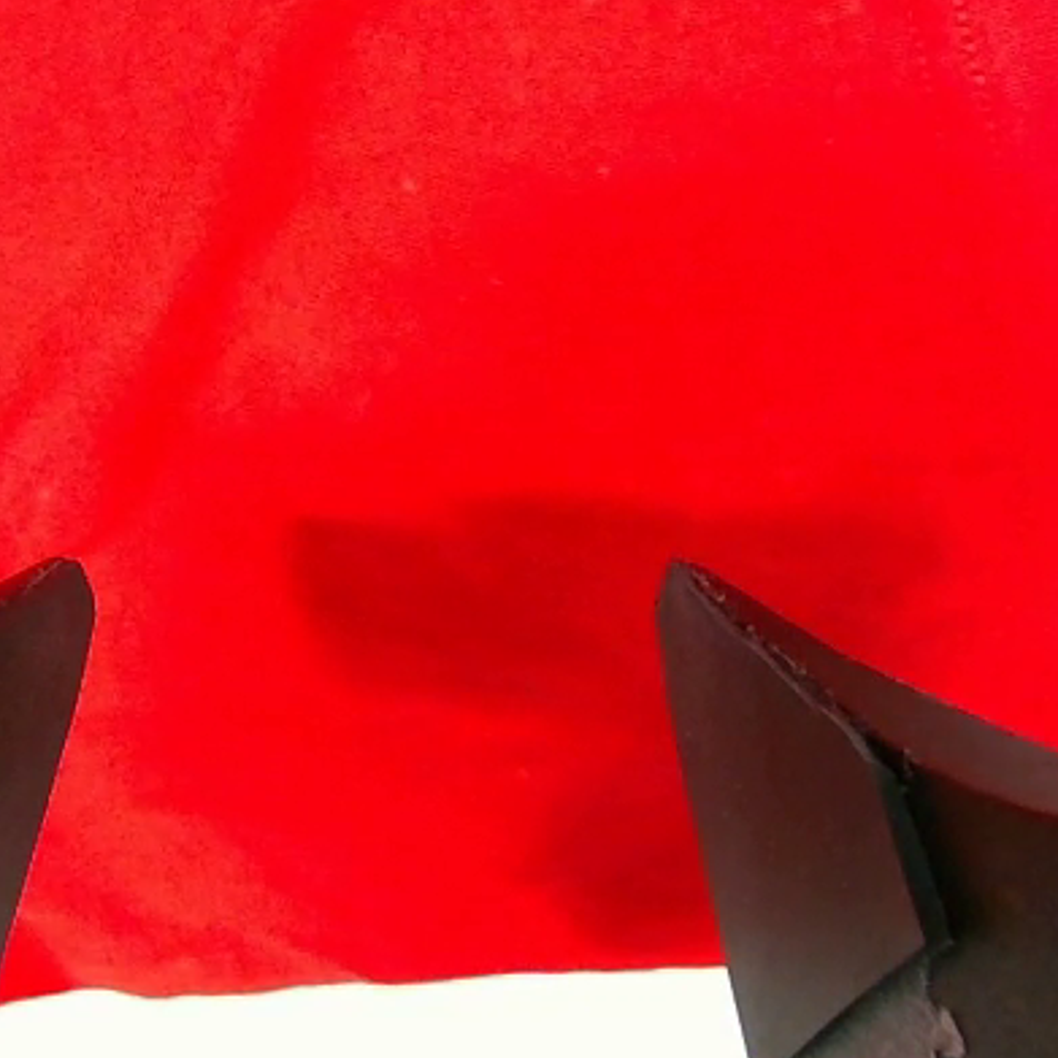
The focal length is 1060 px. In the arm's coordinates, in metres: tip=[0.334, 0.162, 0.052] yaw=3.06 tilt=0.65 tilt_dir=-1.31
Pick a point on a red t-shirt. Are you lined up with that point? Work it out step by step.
Red t-shirt: pixel (363, 212)
Spot straight below the gripper: (438, 506)
Offset right in the picture ≈ -0.012 m
Offset up in the picture ≈ 0.050 m
Picture right, in the arm's axes = (cos(yaw), sin(yaw)) = (cos(3.06), sin(3.06)) = (-0.997, 0.082)
Picture up, in the arm's axes = (-sin(yaw), cos(yaw)) = (-0.082, -0.997)
Move = offset right × picture right + offset up × picture up = -0.012 × (-0.997, 0.082) + 0.050 × (-0.082, -0.997) = (0.008, -0.051) m
Target = tip + move = (0.334, 0.162) + (0.008, -0.051) = (0.342, 0.111) m
Distance to move = √(0.008² + (-0.051)²) = 0.052 m
Lined up (within 0.02 m)? 0.052 ≥ 0.02, so no
